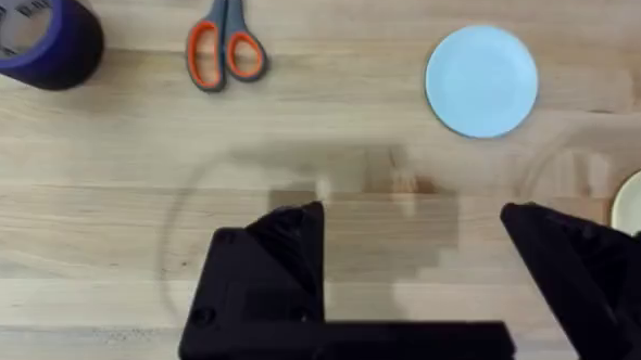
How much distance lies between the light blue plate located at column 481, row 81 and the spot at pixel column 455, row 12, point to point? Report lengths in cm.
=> 8cm.
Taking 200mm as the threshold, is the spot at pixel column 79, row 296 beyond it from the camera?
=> Yes.
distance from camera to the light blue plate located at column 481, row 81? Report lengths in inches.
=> 16in.
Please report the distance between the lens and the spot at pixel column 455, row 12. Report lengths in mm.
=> 411mm.
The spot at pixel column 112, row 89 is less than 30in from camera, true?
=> Yes.
